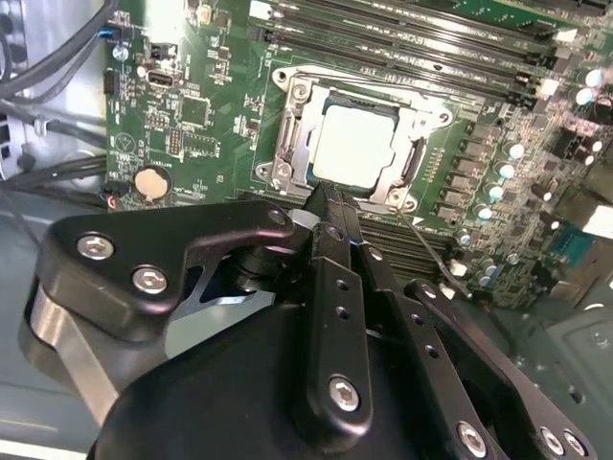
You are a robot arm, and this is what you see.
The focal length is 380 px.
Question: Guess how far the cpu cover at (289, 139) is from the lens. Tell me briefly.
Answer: Roughly 0.217 m.

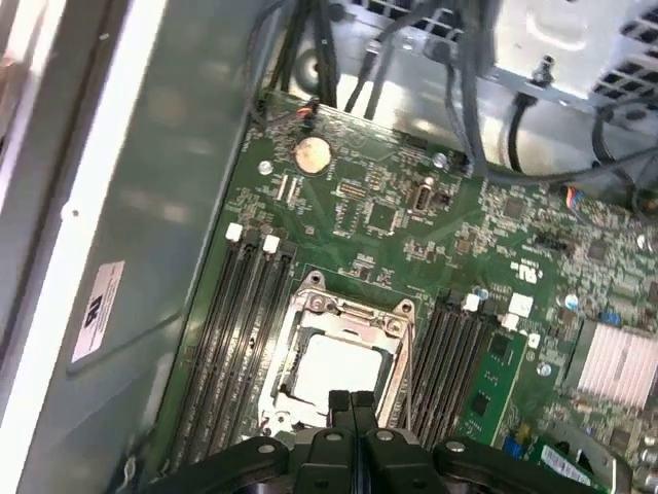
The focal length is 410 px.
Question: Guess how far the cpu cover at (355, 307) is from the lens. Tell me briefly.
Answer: Roughly 0.232 m.

